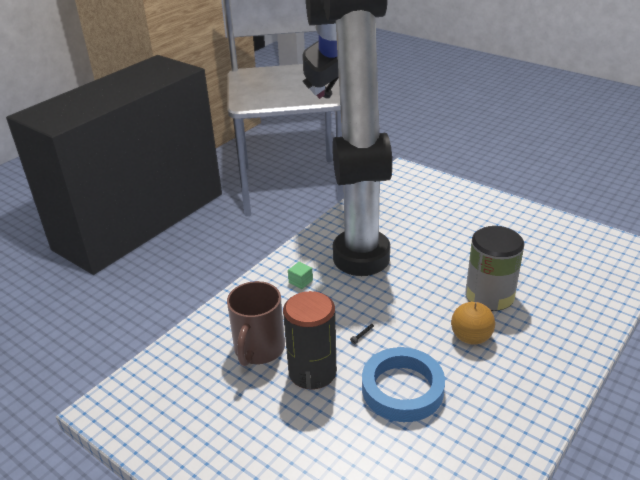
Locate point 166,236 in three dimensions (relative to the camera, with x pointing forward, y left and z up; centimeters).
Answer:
(262.2, 59.8, 1.4)

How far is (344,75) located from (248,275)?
0.36 metres

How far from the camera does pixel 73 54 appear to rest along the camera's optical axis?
3.23m

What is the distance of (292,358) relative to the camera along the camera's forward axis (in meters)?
0.87

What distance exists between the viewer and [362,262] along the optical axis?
106.4 centimetres

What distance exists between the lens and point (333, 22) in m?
1.03

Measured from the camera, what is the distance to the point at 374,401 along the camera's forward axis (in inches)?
33.57

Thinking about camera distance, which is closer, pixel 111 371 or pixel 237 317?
pixel 237 317

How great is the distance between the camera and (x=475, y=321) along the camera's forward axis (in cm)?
92.0

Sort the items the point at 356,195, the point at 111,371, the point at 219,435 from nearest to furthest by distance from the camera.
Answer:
the point at 219,435, the point at 356,195, the point at 111,371

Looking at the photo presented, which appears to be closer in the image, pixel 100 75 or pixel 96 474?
pixel 96 474

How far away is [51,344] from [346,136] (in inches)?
61.55

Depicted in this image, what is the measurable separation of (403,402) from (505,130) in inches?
103.25

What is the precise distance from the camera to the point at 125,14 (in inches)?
105.59

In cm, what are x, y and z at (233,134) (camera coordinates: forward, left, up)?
(324.7, 41.7, 50.9)

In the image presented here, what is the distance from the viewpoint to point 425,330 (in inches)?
38.61

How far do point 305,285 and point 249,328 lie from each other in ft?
0.64
